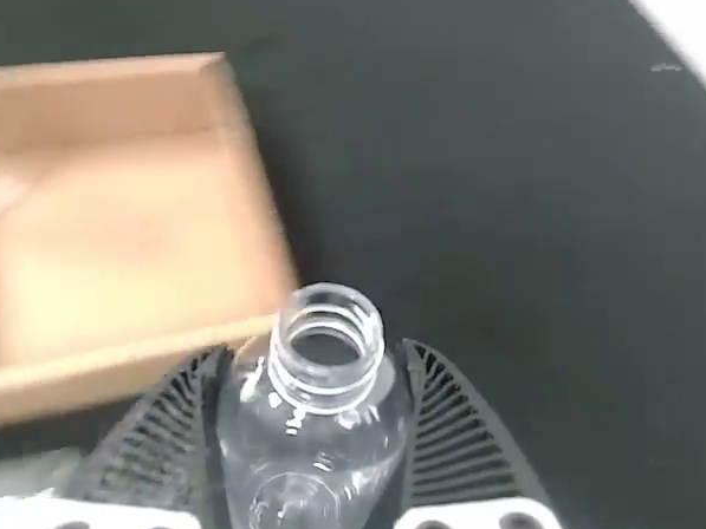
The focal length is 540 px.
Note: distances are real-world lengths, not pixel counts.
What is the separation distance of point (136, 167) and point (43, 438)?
0.135 meters

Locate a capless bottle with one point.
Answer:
(321, 429)

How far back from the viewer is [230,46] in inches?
12.46

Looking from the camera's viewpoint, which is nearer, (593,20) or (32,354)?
(32,354)

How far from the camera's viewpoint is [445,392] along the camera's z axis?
10.9 centimetres

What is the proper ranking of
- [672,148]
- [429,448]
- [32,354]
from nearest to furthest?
[429,448]
[32,354]
[672,148]

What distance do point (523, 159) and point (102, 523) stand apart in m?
0.291

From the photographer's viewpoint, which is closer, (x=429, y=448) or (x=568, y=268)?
(x=429, y=448)

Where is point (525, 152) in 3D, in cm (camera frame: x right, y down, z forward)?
(10.0, -6.5, 31.6)

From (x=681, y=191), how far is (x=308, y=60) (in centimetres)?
23.3

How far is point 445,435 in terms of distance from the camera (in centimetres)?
9.8

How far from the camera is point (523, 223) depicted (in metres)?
0.297

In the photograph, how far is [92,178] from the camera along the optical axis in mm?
268

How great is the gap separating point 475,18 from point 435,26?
32 millimetres

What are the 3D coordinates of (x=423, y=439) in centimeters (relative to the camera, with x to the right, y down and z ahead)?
(1.3, 3.1, 9.7)

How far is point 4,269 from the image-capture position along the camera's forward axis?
0.808 ft

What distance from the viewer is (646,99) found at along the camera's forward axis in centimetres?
35.4

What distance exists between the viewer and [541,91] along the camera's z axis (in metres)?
0.341
